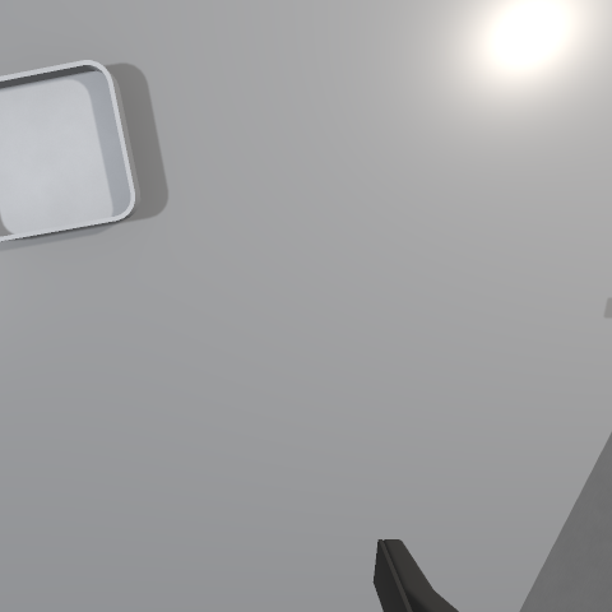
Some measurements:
* **claw alignment to the tray near column 40, row 151:** Left: 4.4 inches and up: 3.9 inches
* **fingertip distance (the spot at pixel column 123, row 566):** 12.6 inches
* **the spot at pixel column 147, row 144 fingertip range:** 11.1 inches
* **fingertips to the tray near column 40, row 151 along approach axis:** 10.2 inches
